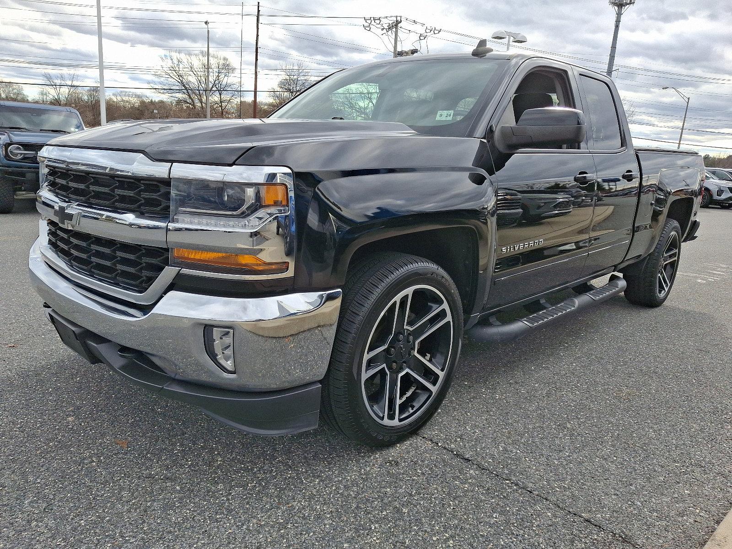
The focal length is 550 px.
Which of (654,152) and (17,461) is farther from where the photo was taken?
(654,152)

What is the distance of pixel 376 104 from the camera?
127 inches

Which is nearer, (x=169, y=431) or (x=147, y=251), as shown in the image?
(x=147, y=251)

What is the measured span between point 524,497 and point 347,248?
1.19 m

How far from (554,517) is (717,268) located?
7.15m

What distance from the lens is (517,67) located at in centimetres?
306

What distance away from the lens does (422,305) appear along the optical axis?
8.24ft

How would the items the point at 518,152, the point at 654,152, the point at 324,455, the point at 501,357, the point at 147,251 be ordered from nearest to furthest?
the point at 147,251, the point at 324,455, the point at 518,152, the point at 501,357, the point at 654,152

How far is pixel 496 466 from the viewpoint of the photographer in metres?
2.36

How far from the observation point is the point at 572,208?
10.5ft

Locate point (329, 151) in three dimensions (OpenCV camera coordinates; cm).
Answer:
(-13, -45, 203)

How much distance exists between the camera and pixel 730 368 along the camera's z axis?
145 inches

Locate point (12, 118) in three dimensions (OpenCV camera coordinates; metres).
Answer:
(-6.45, -2.84, 10.08)

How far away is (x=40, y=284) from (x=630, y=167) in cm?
370

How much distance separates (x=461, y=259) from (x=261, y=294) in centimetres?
116

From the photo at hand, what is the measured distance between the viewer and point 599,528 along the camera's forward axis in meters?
2.01

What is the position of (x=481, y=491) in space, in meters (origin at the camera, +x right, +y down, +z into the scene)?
(0.46, 0.86, 2.19)

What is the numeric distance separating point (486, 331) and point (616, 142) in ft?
6.36

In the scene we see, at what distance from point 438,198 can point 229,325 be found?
3.45 ft

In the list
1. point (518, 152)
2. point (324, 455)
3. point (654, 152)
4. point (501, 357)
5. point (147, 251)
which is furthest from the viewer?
point (654, 152)

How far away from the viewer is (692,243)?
10727 millimetres

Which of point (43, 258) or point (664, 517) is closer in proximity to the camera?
point (664, 517)

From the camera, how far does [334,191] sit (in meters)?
1.98
